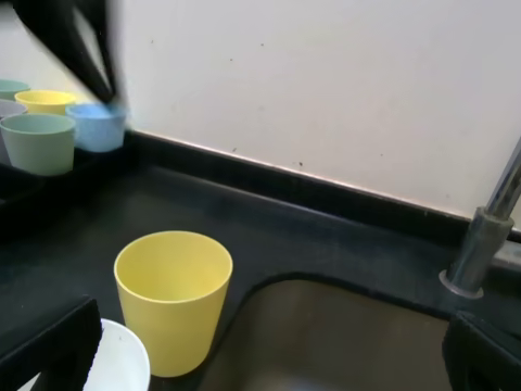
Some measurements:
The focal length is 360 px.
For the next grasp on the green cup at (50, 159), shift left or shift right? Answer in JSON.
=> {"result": "left"}
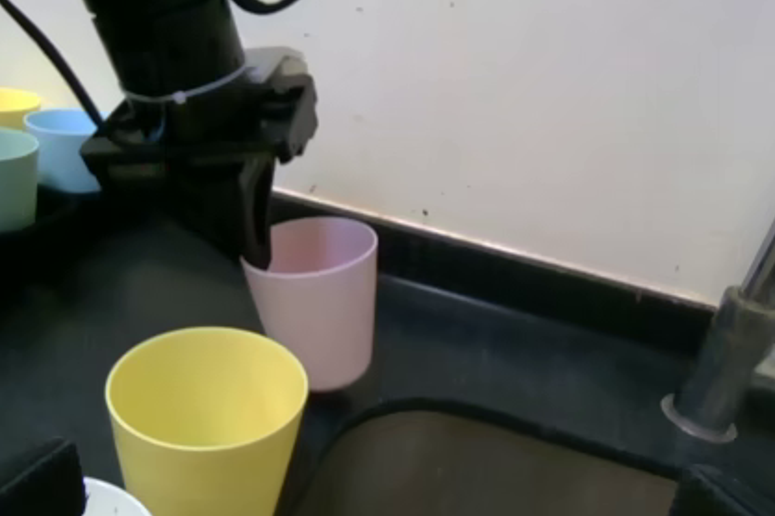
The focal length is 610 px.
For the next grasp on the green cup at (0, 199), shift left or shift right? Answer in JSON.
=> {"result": "left"}
